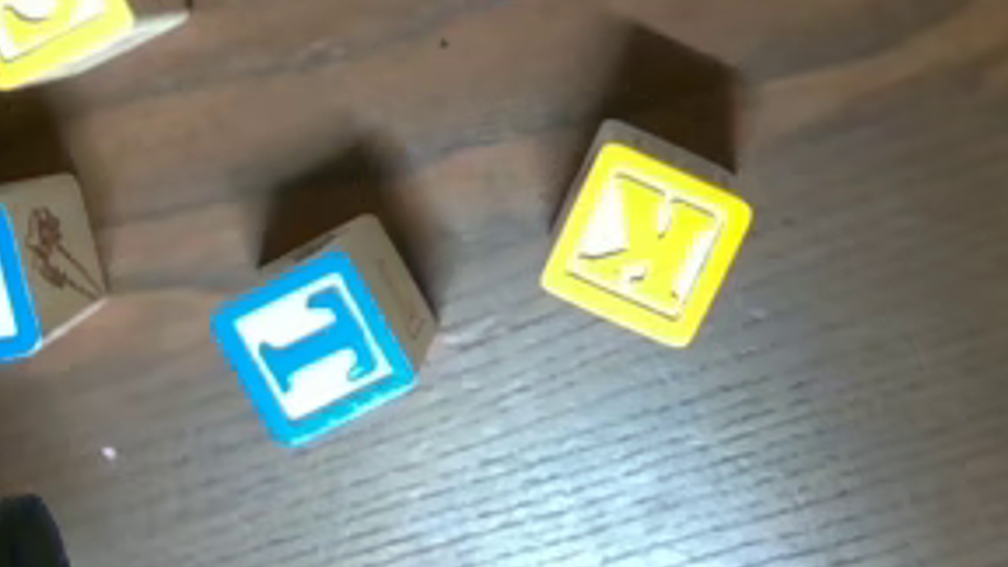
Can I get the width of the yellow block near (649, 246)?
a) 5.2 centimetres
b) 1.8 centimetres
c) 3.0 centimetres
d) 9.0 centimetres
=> c
